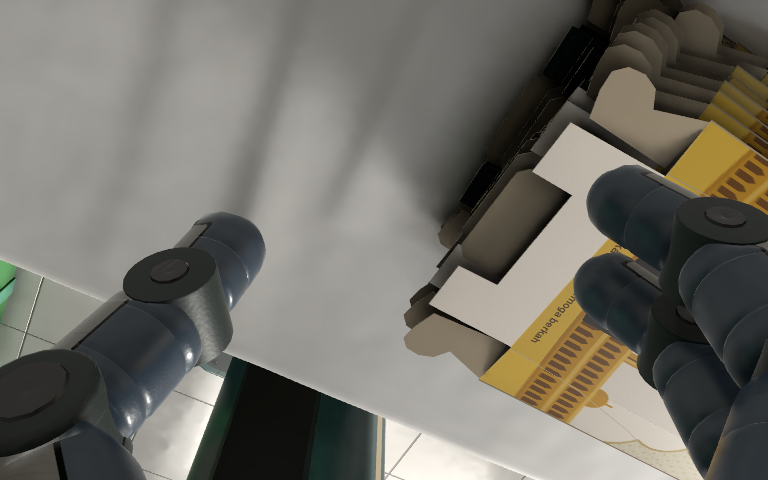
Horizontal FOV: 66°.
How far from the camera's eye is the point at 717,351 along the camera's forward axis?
8.0 cm

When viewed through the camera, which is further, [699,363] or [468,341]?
[468,341]

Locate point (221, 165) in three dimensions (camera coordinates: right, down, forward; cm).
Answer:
(-8.0, -3.7, 29.3)

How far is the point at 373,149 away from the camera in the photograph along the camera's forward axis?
285 mm

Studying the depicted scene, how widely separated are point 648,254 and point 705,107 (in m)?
0.152

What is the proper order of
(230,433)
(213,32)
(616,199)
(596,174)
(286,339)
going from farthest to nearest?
1. (230,433)
2. (286,339)
3. (213,32)
4. (596,174)
5. (616,199)

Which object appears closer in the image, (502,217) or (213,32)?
(502,217)

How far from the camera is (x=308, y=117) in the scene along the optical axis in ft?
0.916

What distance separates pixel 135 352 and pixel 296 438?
0.619 metres

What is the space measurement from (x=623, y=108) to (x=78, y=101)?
24.0 centimetres

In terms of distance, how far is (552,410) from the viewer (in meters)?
0.284

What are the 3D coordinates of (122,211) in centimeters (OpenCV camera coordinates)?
(-13.5, -1.5, 30.5)

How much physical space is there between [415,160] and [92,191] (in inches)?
6.49

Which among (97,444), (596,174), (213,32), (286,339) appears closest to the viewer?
(97,444)

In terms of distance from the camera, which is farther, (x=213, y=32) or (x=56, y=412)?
(x=213, y=32)

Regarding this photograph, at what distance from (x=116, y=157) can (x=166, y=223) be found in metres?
0.041

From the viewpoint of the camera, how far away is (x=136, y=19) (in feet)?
0.858

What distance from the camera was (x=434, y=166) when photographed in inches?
11.44

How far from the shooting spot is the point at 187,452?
4.745 feet

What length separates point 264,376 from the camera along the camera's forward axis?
78.6cm

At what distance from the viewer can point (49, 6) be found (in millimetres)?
259

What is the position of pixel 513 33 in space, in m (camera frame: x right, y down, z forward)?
(0.057, -0.091, 0.260)

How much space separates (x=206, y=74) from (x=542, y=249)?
16.9cm
